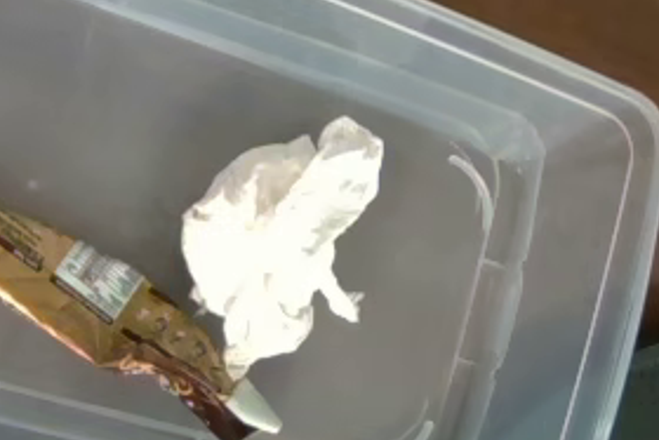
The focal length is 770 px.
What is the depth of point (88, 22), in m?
0.331
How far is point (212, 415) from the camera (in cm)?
30.3
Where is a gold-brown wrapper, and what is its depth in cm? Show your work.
Pixel: (78, 290)
Opposite edges: (54, 334), (108, 257)
Apparent span = √((108 − 54)² + (334 − 257)²) = 94 px
True span ≈ 3.6 cm
Distance from the camera = focal length × true span ÷ apparent span = 770 × 3.6 ÷ 94 = 29.5 cm
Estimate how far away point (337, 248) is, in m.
0.347
